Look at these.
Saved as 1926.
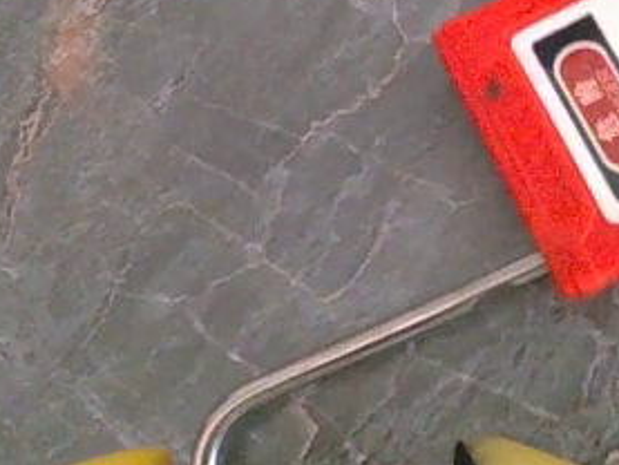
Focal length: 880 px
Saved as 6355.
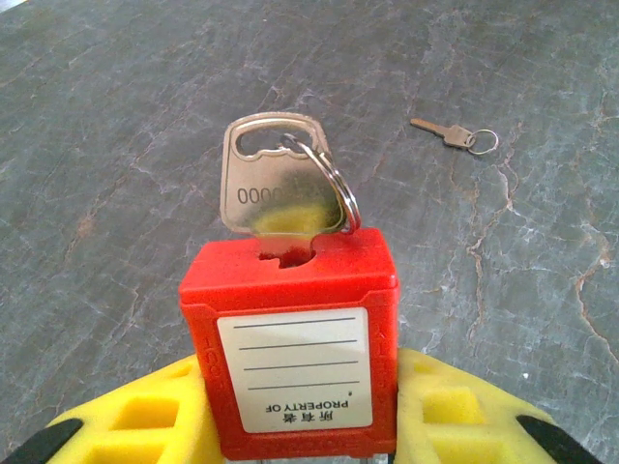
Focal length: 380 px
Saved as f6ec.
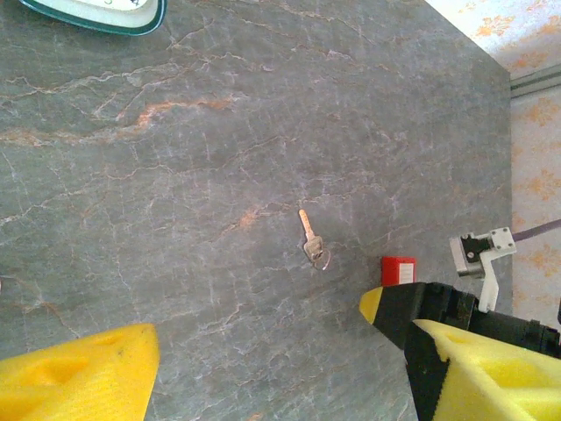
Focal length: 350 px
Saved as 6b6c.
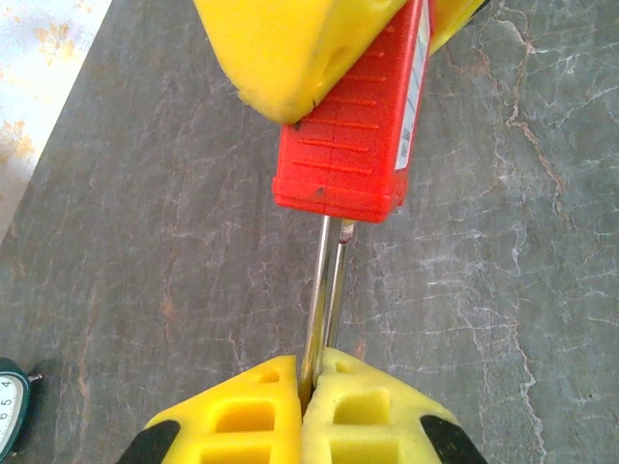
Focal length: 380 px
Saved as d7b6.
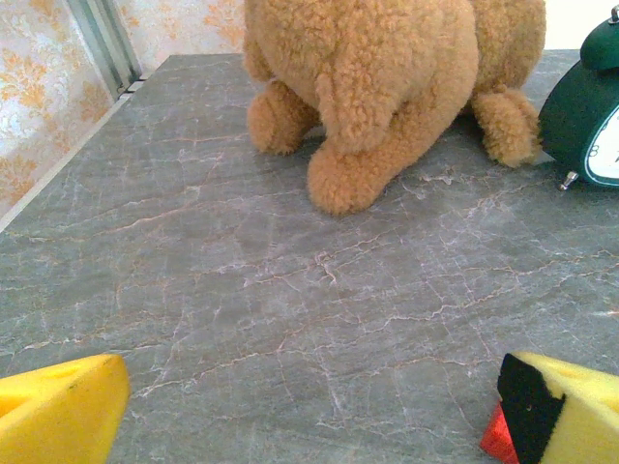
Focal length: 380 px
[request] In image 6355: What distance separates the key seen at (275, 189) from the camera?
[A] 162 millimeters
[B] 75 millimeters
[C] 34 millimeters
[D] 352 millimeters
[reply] [B]
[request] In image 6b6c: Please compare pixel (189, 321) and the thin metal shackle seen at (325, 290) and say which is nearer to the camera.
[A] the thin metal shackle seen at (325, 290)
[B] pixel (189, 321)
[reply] [A]
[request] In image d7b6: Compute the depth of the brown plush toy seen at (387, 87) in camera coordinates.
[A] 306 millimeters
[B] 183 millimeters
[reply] [B]
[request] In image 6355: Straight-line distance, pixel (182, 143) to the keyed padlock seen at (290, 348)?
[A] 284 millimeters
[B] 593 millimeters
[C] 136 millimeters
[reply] [A]
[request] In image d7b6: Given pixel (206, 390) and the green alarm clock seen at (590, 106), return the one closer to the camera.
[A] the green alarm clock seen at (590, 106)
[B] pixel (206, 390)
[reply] [B]
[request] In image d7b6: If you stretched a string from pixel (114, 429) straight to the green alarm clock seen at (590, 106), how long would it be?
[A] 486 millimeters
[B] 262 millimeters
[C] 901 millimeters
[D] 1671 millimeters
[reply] [B]
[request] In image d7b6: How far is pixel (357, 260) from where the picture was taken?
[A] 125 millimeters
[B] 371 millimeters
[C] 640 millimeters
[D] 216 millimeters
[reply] [D]
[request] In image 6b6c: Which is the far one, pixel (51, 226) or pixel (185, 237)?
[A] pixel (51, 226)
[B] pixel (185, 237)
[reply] [A]
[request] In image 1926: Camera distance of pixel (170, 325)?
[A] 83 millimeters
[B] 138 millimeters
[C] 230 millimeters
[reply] [B]
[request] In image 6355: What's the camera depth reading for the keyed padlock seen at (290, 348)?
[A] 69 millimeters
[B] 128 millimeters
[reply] [A]
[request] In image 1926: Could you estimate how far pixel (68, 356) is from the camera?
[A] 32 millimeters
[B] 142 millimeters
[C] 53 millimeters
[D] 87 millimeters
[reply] [B]
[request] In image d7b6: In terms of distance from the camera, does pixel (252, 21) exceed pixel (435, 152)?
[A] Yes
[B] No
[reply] [B]
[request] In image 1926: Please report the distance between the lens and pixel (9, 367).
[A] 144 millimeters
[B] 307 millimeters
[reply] [A]
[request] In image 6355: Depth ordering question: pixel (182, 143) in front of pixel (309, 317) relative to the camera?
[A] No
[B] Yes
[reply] [A]
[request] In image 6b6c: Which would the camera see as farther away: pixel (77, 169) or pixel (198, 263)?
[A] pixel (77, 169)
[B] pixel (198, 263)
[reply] [A]
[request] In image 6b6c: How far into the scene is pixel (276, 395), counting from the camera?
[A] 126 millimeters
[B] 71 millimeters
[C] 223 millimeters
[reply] [B]
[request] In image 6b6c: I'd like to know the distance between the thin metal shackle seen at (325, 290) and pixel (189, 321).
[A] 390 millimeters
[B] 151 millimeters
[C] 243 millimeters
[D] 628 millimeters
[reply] [C]
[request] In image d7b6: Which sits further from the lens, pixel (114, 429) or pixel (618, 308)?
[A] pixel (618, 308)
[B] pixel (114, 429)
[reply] [A]
